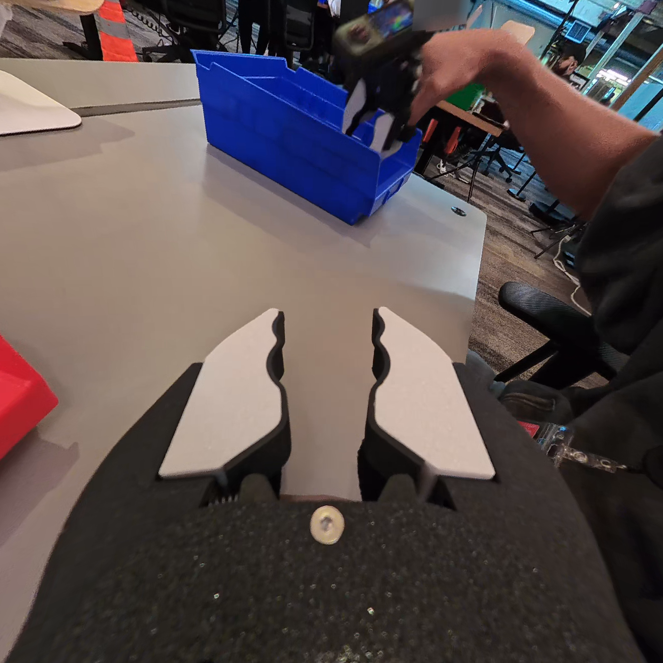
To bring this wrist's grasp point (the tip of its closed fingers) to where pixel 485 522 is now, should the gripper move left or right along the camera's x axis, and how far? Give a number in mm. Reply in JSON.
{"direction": "right", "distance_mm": 30}

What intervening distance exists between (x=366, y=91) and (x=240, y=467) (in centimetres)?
48.0

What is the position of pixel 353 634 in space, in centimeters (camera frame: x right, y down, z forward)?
(0.3, 4.1, 3.8)

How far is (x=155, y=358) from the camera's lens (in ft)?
0.675

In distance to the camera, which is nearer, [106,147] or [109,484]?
[109,484]

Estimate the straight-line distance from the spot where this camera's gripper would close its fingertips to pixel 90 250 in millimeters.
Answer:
243

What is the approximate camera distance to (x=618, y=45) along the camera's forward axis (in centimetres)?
418.8

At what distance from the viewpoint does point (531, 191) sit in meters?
3.670

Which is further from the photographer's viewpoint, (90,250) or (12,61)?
(12,61)

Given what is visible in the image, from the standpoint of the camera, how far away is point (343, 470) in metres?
0.197

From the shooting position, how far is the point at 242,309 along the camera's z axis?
25.7 cm

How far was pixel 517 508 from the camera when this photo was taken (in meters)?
0.055

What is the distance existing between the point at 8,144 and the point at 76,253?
189mm

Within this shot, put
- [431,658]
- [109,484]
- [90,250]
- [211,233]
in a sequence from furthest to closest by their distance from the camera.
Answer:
[211,233]
[90,250]
[109,484]
[431,658]

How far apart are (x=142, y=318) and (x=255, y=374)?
0.186 m

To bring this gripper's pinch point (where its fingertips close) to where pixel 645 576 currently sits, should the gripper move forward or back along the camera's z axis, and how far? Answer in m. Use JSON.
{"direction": "forward", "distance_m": 0.046}

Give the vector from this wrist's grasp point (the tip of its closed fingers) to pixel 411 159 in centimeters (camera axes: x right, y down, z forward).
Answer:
(14.2, -29.4, 34.7)

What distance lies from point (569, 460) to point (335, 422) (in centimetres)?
22.2

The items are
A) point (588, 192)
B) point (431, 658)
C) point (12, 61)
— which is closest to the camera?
point (431, 658)

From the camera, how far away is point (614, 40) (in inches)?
165.68

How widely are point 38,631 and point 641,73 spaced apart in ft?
22.834

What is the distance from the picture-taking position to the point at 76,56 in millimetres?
2054

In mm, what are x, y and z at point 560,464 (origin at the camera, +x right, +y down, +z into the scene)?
(211, 123, 256)

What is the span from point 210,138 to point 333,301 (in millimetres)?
345

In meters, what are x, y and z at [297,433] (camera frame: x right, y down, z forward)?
(-0.025, 0.075, 0.203)

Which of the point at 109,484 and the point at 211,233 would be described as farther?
the point at 211,233

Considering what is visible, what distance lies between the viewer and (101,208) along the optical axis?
0.280m
